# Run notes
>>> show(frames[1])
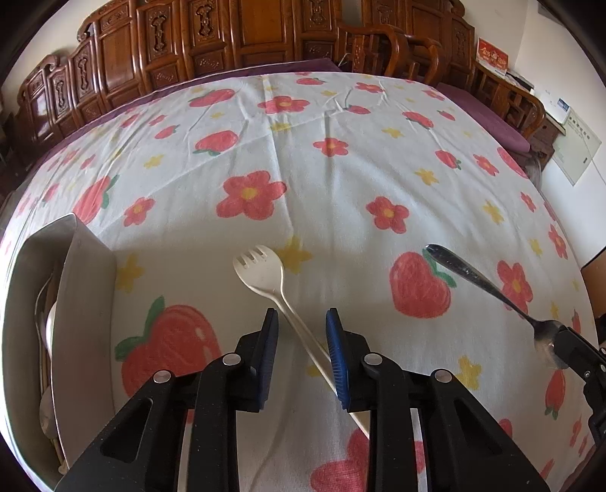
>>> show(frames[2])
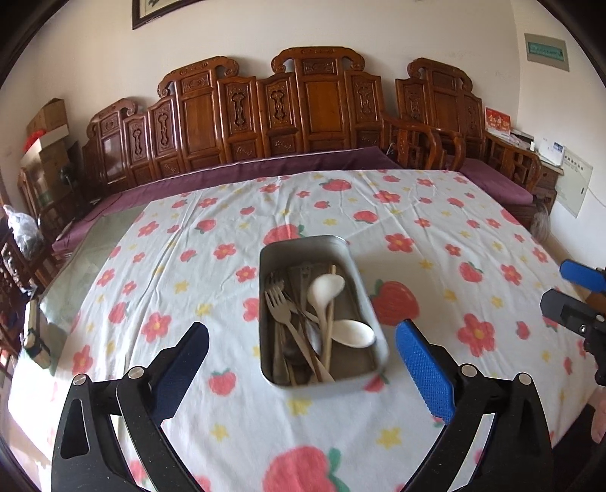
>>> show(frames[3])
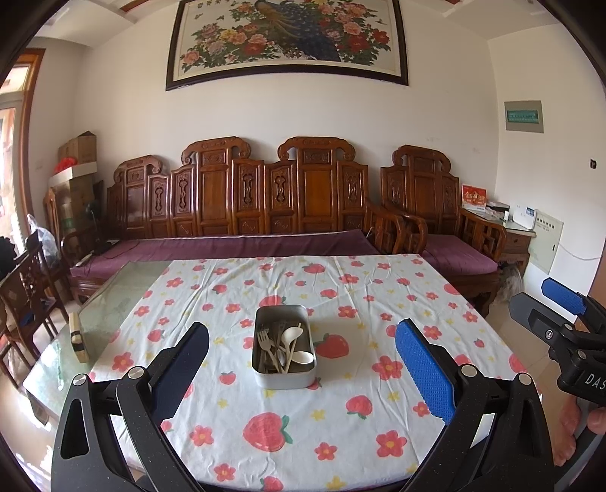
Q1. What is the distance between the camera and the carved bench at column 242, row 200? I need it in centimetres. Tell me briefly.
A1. That's 148.5 centimeters.

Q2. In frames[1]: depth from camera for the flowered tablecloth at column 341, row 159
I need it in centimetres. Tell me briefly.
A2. That's 20.1 centimeters.

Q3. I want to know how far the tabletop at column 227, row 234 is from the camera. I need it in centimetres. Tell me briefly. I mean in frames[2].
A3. That's 45.4 centimeters.

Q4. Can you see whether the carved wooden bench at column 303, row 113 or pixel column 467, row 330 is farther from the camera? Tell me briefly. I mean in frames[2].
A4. It would be the carved wooden bench at column 303, row 113.

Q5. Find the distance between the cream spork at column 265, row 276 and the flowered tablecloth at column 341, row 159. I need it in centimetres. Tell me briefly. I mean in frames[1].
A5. Around 13.5 centimeters, point to point.

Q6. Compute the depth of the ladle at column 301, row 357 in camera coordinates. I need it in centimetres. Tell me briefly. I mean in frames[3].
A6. Depth: 45.2 centimeters.

